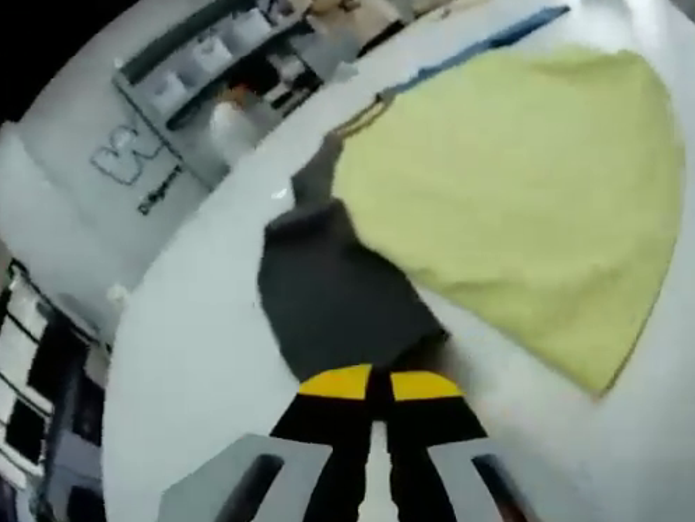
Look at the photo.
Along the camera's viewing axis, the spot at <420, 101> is 0.335m out.
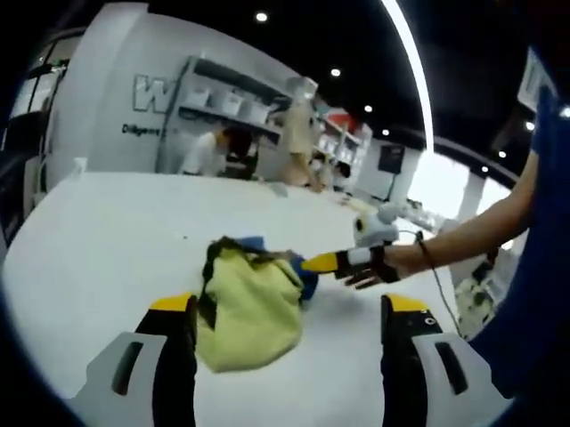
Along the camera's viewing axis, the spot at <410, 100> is 2.835m out.
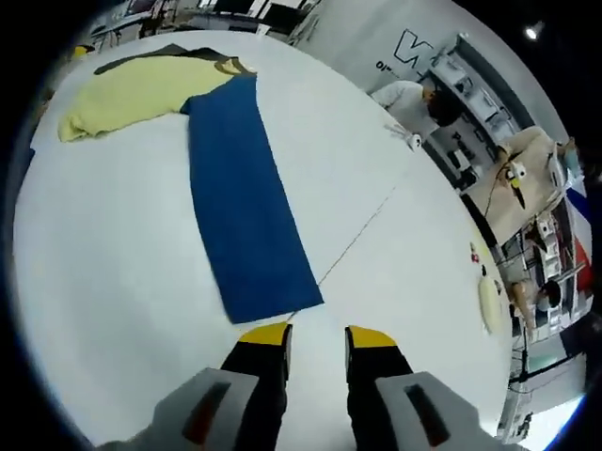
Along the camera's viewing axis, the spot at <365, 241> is 0.257m out.
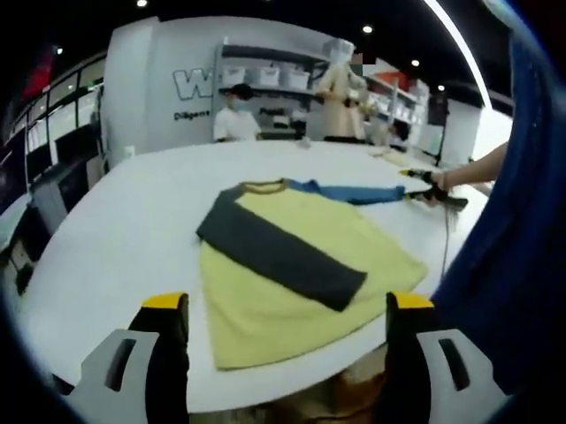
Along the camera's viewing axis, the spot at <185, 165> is 0.675m out.
